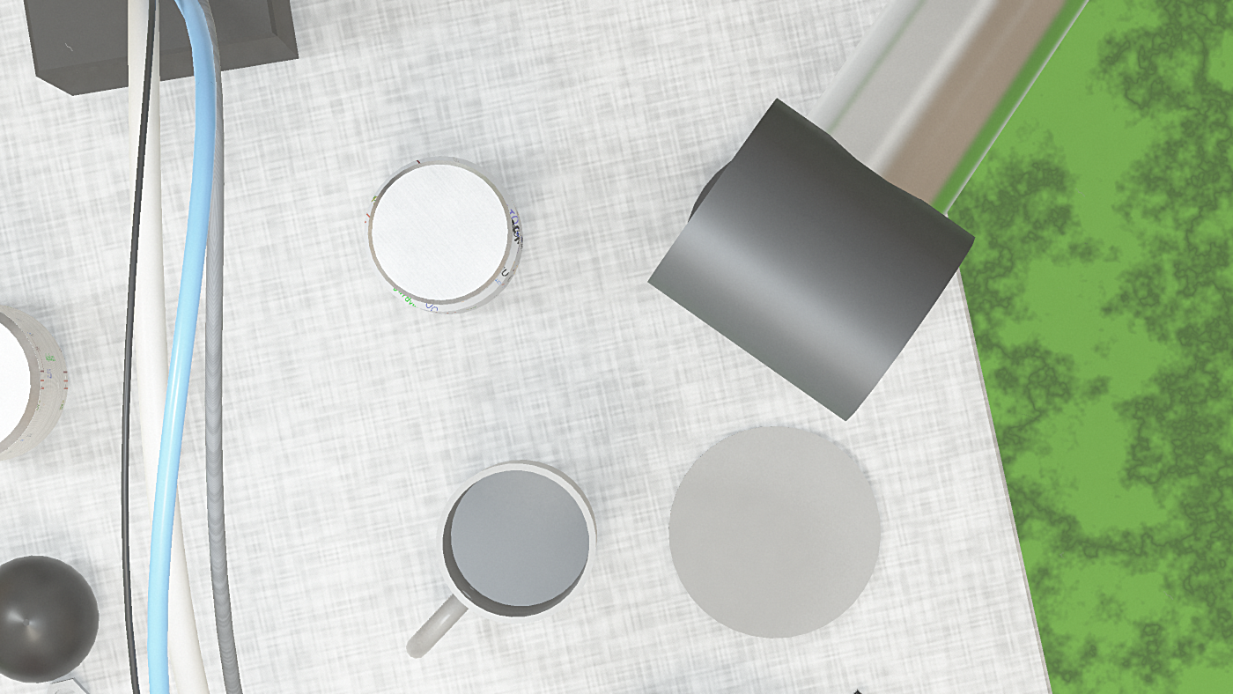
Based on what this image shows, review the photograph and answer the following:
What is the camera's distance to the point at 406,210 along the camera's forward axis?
2024mm

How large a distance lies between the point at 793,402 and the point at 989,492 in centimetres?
10.1

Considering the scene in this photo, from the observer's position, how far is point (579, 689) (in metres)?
2.126

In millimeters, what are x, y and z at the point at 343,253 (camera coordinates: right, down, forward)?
(-128, -44, 2128)

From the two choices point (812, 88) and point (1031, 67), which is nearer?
point (1031, 67)

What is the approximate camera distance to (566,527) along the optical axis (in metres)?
2.123

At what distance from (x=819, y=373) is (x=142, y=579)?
70.5 cm

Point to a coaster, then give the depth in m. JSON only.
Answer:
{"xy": [774, 532], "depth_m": 2.123}

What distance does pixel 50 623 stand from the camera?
207.0 cm

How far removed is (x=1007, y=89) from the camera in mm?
1554

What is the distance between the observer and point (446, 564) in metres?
2.035

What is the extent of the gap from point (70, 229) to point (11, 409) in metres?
0.139

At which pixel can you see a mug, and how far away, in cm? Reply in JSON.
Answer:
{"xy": [511, 548], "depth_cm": 212.3}

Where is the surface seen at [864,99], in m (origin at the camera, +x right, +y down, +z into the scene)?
(0.084, -0.083, 1.523)

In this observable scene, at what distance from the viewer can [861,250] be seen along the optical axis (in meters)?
1.477

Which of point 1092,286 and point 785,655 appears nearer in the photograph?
point 785,655

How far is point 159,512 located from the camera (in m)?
1.812

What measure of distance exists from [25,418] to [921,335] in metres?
0.423

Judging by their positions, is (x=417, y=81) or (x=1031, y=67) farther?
(x=417, y=81)
